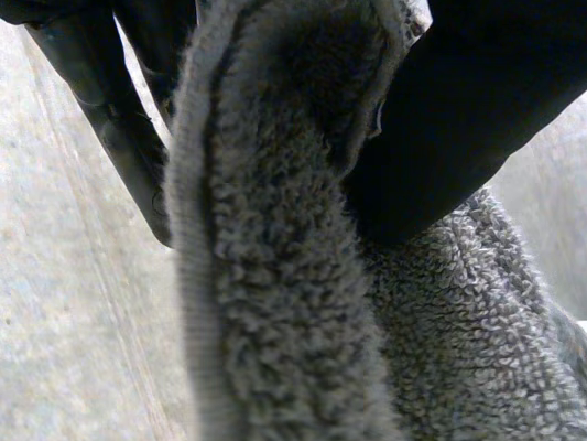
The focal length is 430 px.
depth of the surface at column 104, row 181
about 0.654m
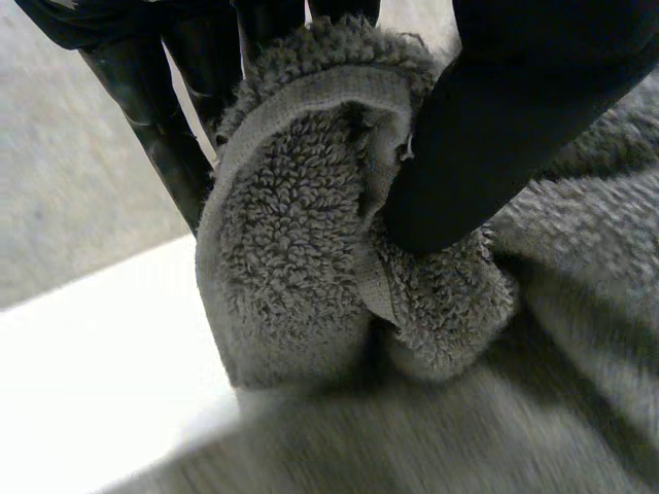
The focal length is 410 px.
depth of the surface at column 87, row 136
about 0.535m
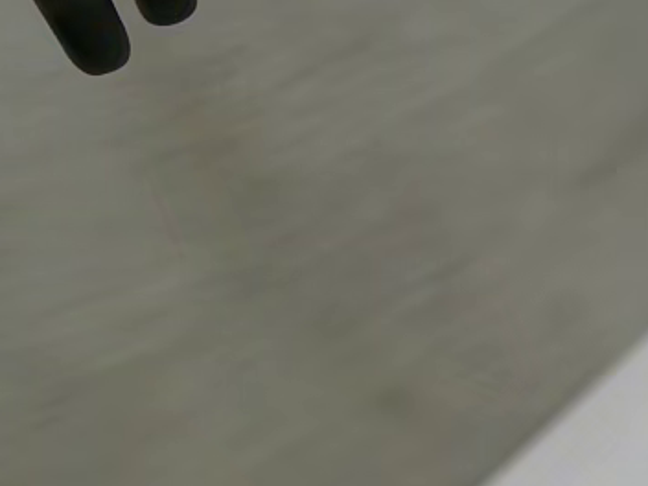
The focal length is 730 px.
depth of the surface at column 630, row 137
about 0.701m
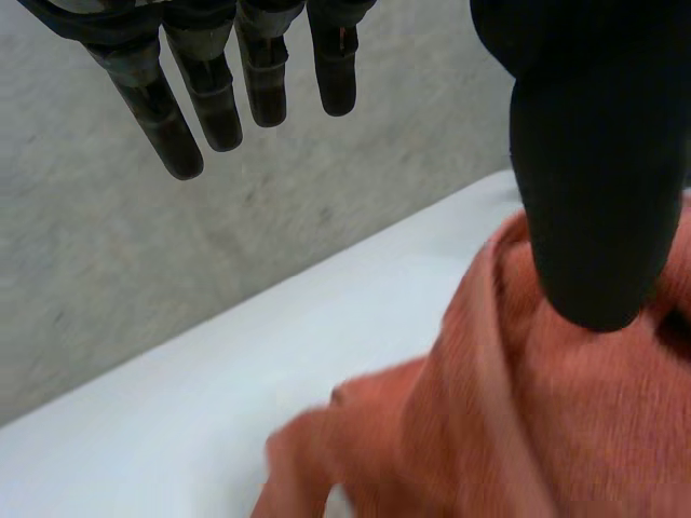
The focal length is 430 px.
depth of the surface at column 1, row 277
about 0.528m
